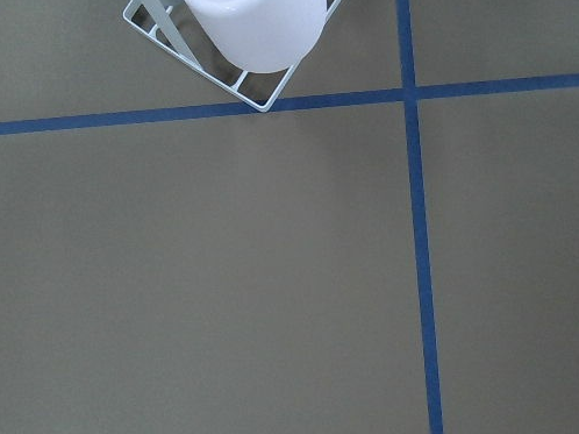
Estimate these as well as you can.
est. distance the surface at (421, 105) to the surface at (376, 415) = 9 inches
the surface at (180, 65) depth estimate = 17 inches
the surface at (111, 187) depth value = 17 inches
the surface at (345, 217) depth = 16 inches
